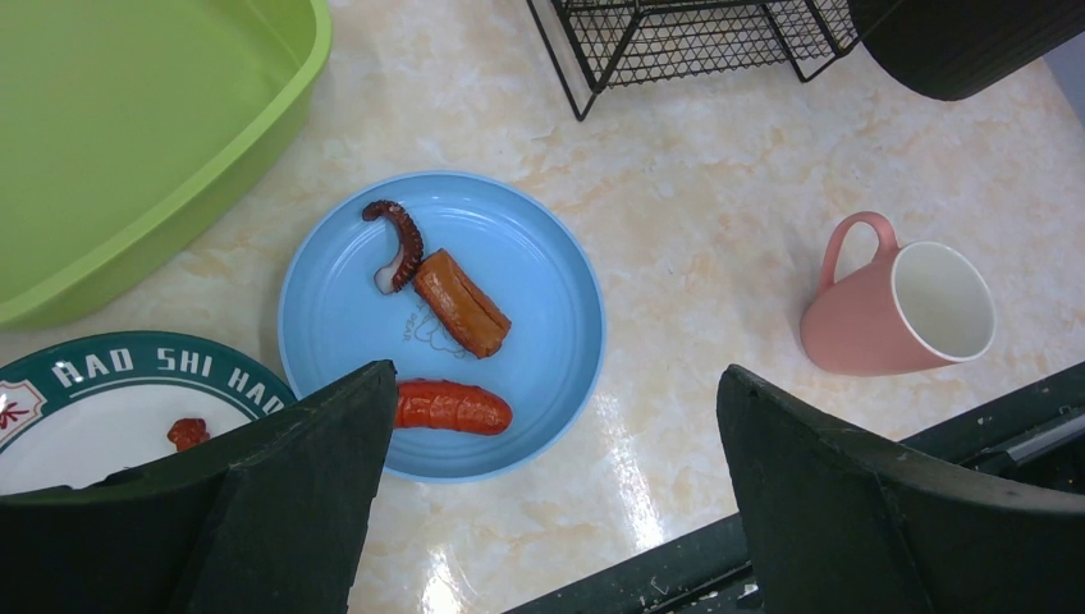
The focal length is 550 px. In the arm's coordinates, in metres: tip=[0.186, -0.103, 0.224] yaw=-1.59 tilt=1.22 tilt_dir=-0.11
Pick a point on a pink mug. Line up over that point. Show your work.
Pink mug: pixel (902, 319)
Where the gripper would land: (467, 447)
Gap right in the image: about 0.251 m
Gap up in the image: about 0.075 m
Image right, in the arm's axes = (cos(yaw), sin(yaw)) = (cos(-1.59), sin(-1.59)) = (-0.019, -1.000)
Image up, in the arm's axes = (-sin(yaw), cos(yaw)) = (1.000, -0.019)
Move = gap right * image right + gap up * image up = 0.251 * (-0.019, -1.000) + 0.075 * (1.000, -0.019) = (0.070, -0.252) m
Goal = tip + move = (0.186, -0.103) + (0.070, -0.252) = (0.256, -0.355) m
Length of the move = sqrt(0.070^2 + (-0.252)^2) = 0.262 m
Lined up already (within 0.02 m)? 0.262 >= 0.02, so no
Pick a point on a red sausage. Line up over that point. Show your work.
Red sausage: pixel (442, 403)
Where the gripper would land: (467, 447)
Gap right in the image: about -0.018 m
Gap up in the image: about 0.023 m
Image right, in the arm's axes = (cos(yaw), sin(yaw)) = (cos(-1.59), sin(-1.59)) = (-0.019, -1.000)
Image up, in the arm's axes = (-sin(yaw), cos(yaw)) = (1.000, -0.019)
Move = gap right * image right + gap up * image up = -0.018 * (-0.019, -1.000) + 0.023 * (1.000, -0.019) = (0.023, 0.018) m
Goal = tip + move = (0.186, -0.103) + (0.023, 0.018) = (0.209, -0.085) m
Length of the move = sqrt(0.023^2 + 0.018^2) = 0.029 m
Lined up already (within 0.02 m)? 0.029 >= 0.02, so no
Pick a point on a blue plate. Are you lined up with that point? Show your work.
Blue plate: pixel (348, 326)
Where the gripper would land: (467, 447)
Gap right in the image: about -0.077 m
Gap up in the image: about 0.071 m
Image right, in the arm's axes = (cos(yaw), sin(yaw)) = (cos(-1.59), sin(-1.59)) = (-0.019, -1.000)
Image up, in the arm's axes = (-sin(yaw), cos(yaw)) = (1.000, -0.019)
Move = gap right * image right + gap up * image up = -0.077 * (-0.019, -1.000) + 0.071 * (1.000, -0.019) = (0.072, 0.076) m
Goal = tip + move = (0.186, -0.103) + (0.072, 0.076) = (0.258, -0.027) m
Length of the move = sqrt(0.072^2 + 0.076^2) = 0.105 m
Lined up (within 0.02 m)? 0.105 >= 0.02, so no
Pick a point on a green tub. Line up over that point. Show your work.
Green tub: pixel (156, 90)
Where the gripper would land: (467, 447)
Gap right in the image: about -0.216 m
Gap up in the image: about 0.220 m
Image right, in the arm's axes = (cos(yaw), sin(yaw)) = (cos(-1.59), sin(-1.59)) = (-0.019, -1.000)
Image up, in the arm's axes = (-sin(yaw), cos(yaw)) = (1.000, -0.019)
Move = gap right * image right + gap up * image up = -0.216 * (-0.019, -1.000) + 0.220 * (1.000, -0.019) = (0.224, 0.212) m
Goal = tip + move = (0.186, -0.103) + (0.224, 0.212) = (0.410, 0.109) m
Length of the move = sqrt(0.224^2 + 0.212^2) = 0.308 m
Lined up already (within 0.02 m)? 0.308 >= 0.02, so no
